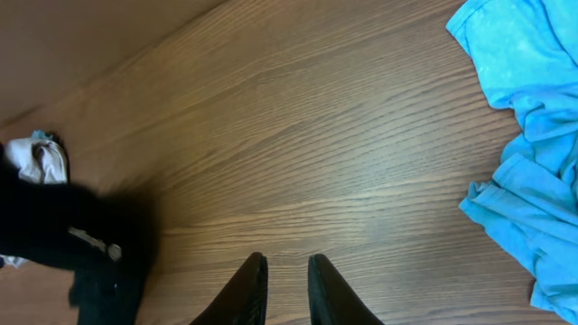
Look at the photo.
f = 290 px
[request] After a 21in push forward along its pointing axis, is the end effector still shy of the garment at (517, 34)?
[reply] No
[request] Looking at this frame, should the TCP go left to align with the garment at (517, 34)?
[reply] No
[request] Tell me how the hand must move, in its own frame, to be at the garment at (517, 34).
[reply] Right by 10.2in, up by 2.6in and forward by 11.4in
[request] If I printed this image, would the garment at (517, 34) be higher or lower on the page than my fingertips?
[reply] Higher
